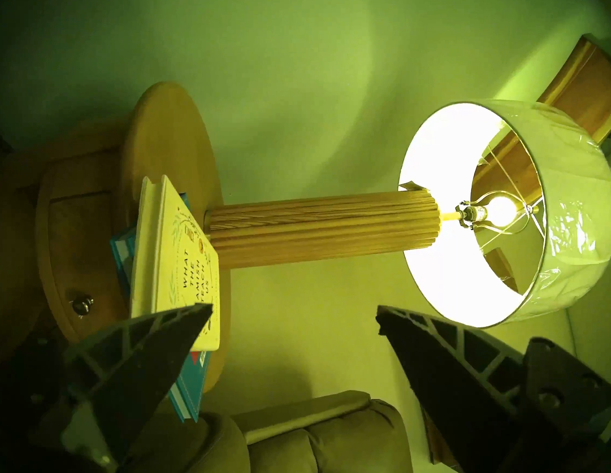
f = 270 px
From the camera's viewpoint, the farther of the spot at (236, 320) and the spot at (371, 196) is the spot at (236, 320).
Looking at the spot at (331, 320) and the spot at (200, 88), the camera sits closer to the spot at (200, 88).
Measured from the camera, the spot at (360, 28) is forty-eight centimetres away.
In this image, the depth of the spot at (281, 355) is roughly one hundred fourteen centimetres.
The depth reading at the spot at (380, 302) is one hundred twenty-nine centimetres.
